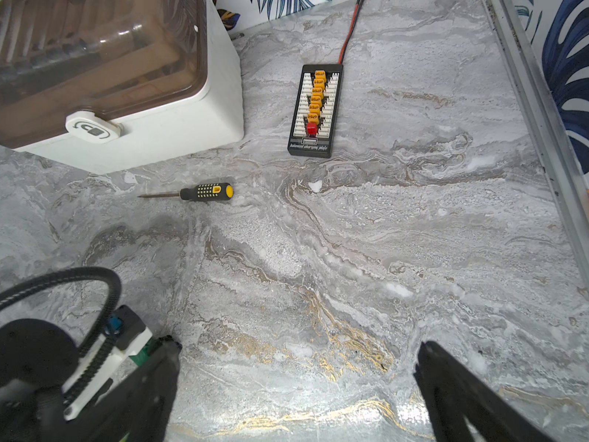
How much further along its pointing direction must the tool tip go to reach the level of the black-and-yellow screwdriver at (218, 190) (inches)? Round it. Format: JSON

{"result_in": 12}

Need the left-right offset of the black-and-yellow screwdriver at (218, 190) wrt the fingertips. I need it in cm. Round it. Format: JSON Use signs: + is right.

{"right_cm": -13}

